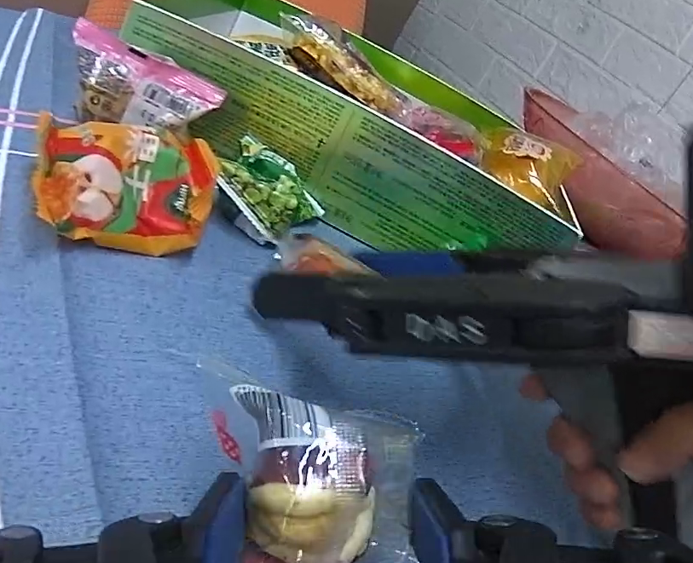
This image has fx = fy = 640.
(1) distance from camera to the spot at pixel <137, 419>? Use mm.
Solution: Roughly 180 mm.
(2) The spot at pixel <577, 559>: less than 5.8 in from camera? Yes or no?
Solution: yes
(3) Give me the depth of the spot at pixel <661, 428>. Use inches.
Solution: Somewhere near 6.6 in.
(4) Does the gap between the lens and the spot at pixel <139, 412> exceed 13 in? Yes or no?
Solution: no
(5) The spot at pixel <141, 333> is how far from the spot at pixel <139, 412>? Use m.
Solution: It comes to 0.036 m.
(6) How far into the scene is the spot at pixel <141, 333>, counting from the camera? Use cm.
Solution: 21.0 cm, roughly.
